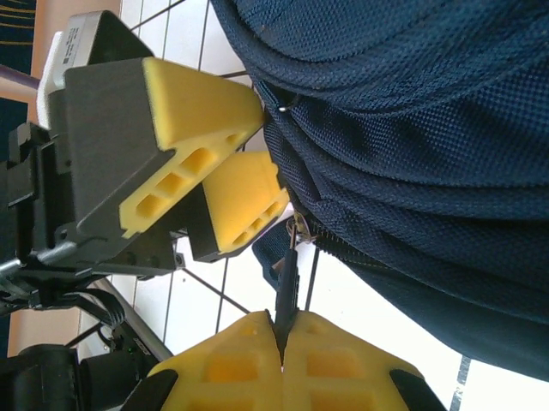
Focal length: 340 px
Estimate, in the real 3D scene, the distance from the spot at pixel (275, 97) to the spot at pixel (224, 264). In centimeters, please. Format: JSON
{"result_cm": 23.0}

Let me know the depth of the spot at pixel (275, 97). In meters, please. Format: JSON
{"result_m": 0.100}

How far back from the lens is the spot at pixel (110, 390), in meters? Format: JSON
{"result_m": 0.377}

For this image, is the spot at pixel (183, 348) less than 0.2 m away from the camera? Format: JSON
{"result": false}

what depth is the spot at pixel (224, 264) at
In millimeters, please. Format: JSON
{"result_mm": 309}

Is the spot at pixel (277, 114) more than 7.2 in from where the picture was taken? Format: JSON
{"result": false}

